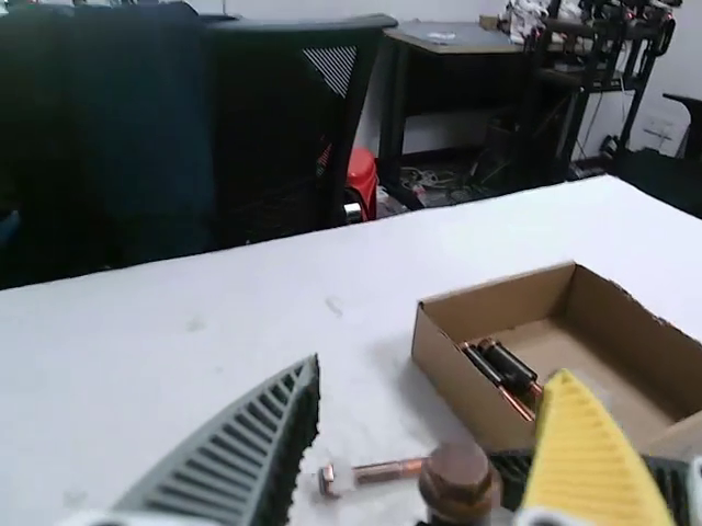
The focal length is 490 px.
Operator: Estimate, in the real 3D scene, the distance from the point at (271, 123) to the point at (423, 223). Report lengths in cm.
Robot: My estimate is 24 cm.
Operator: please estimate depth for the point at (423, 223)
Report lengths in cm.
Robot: Close to 55 cm.
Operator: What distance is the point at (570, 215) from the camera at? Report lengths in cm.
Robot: Its depth is about 58 cm.
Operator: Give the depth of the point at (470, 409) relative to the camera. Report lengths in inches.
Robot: I'd estimate 12 in.
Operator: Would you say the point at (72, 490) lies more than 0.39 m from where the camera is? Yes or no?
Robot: No
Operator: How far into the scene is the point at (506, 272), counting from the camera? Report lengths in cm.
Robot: Its depth is about 47 cm.
